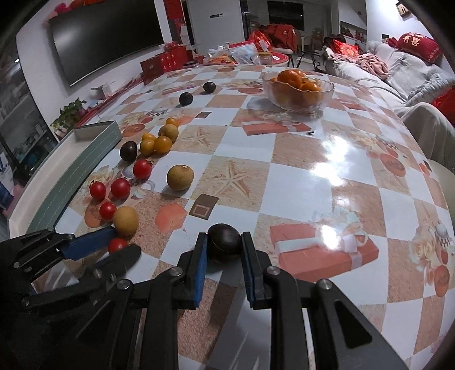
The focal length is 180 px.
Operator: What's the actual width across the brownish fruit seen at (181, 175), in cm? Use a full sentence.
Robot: Side to side, the width of the brownish fruit seen at (181, 175) is about 2.6cm.
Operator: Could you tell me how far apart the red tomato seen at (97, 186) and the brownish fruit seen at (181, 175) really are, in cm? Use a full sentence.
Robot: The 3D distance between the red tomato seen at (97, 186) and the brownish fruit seen at (181, 175) comes to 11.4cm.
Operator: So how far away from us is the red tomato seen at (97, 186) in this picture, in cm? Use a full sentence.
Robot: The camera sees the red tomato seen at (97, 186) at a depth of 17.0cm.
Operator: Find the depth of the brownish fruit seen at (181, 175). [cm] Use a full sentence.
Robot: The brownish fruit seen at (181, 175) lies at roughly 15.5cm from the camera.
